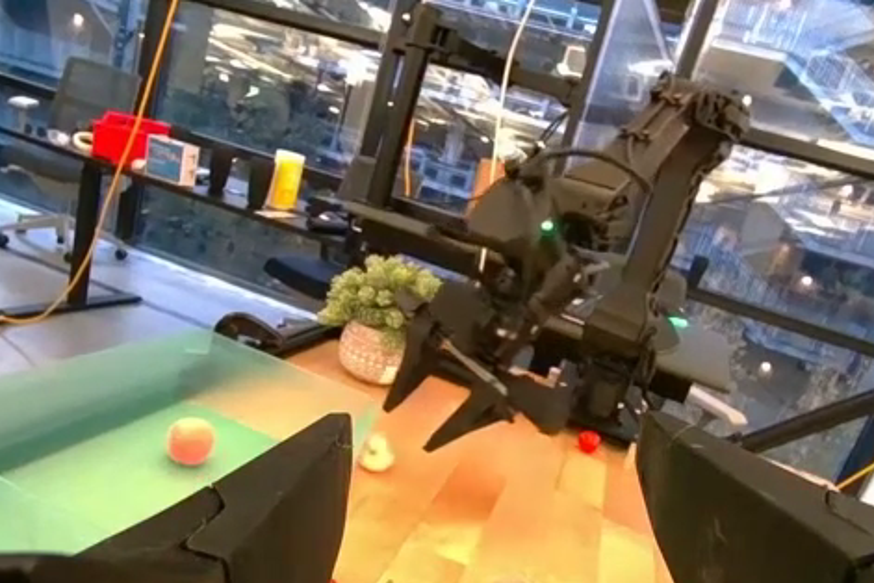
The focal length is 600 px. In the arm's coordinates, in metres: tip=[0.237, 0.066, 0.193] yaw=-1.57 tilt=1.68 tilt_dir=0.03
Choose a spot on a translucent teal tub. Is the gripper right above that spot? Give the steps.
Translucent teal tub: at (32, 466)
Where the gripper would land: below the picture
Offset right in the picture: about -0.224 m
Offset up in the picture: about 0.258 m
Picture right, in the arm's axes = (cos(yaw), sin(yaw)) = (cos(-1.57), sin(-1.57)) = (0.001, -1.000)
Picture up, in the arm's axes = (-sin(yaw), cos(yaw)) = (1.000, 0.001)
Move = offset right * picture right + offset up * picture up = -0.224 * (0.001, -1.000) + 0.258 * (1.000, 0.001) = (0.258, 0.224) m
Goal = tip + move = (0.237, 0.066) + (0.258, 0.224) = (0.495, 0.290) m
Distance to move = sqrt(0.258^2 + 0.224^2) = 0.342 m
Lined up (within 0.02 m)? 0.342 >= 0.02, so no
